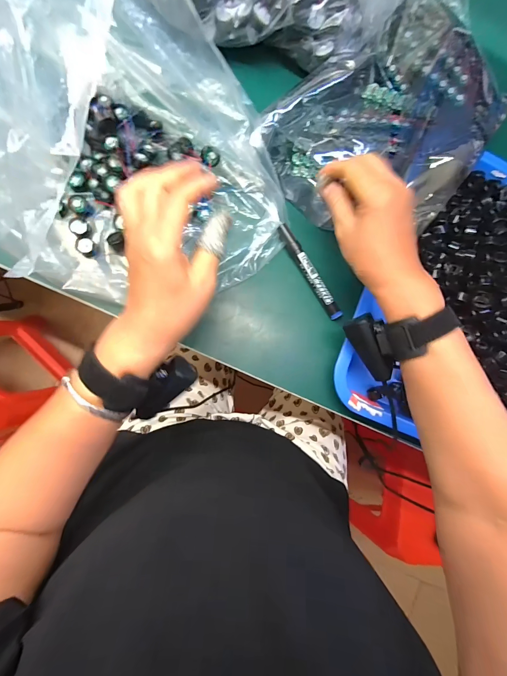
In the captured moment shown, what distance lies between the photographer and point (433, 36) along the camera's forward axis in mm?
356

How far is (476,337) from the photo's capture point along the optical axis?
1.193 ft

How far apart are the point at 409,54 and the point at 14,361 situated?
144.2cm

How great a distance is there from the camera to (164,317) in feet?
0.766

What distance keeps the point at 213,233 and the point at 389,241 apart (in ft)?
0.501

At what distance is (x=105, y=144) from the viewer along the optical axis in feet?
1.082

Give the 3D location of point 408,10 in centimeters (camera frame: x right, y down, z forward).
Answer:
(19.6, -41.6, 36.6)

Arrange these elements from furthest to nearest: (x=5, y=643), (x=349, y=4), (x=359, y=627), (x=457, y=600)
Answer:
(x=349, y=4)
(x=457, y=600)
(x=359, y=627)
(x=5, y=643)

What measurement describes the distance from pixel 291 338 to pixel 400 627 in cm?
26.9

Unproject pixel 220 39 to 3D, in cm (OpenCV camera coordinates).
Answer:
(-3.9, -36.2, 35.6)

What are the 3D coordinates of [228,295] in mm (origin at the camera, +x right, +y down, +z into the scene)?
(-30, -52, 364)

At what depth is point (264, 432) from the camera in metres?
0.514

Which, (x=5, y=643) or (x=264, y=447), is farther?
(x=264, y=447)

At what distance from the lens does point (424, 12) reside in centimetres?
36.4

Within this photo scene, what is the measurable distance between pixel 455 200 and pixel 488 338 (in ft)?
0.613

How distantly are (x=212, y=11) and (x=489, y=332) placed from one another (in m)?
0.495

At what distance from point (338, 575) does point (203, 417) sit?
31.3cm

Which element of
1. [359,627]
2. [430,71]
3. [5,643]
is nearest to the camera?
[5,643]

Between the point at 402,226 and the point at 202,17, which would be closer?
the point at 402,226

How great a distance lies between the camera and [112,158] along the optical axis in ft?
1.062

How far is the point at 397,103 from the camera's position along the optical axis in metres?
0.375

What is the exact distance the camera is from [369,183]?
0.248 m
